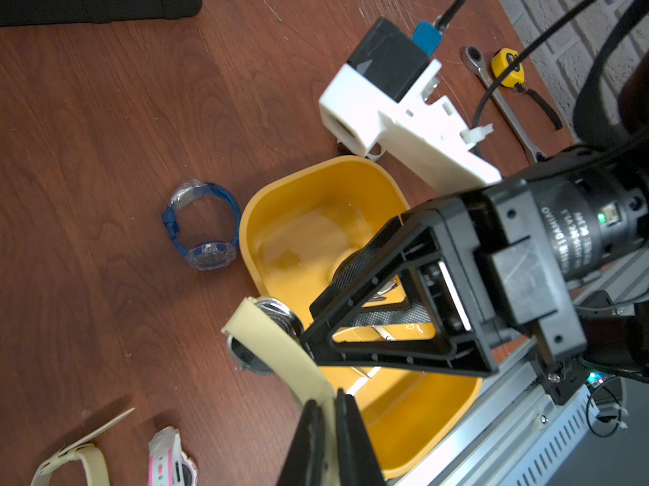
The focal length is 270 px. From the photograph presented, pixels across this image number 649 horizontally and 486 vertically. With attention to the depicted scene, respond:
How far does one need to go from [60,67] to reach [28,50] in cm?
2.7

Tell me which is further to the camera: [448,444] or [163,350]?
[448,444]

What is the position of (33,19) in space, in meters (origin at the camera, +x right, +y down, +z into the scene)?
(-0.270, -0.195, 0.265)

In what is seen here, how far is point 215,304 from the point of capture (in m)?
0.258

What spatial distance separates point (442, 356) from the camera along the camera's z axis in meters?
0.119

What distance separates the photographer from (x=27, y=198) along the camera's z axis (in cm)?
23.9

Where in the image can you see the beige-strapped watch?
[281,349]

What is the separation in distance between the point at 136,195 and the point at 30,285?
0.335 feet

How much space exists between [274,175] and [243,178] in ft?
0.111

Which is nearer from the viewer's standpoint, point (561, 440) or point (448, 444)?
point (448, 444)

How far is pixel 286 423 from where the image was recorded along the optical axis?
250mm

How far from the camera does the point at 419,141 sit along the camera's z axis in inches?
5.09

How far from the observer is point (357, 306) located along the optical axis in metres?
0.129

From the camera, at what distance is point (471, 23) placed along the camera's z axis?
0.498 metres

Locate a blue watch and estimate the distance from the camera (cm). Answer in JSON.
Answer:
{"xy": [205, 227], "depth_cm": 27.3}

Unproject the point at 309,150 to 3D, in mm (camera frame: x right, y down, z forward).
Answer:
(-17, -103, 329)

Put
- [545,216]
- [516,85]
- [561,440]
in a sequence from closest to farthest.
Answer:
1. [545,216]
2. [561,440]
3. [516,85]

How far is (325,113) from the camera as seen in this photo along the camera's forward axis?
0.147 meters

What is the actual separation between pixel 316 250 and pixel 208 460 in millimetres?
197
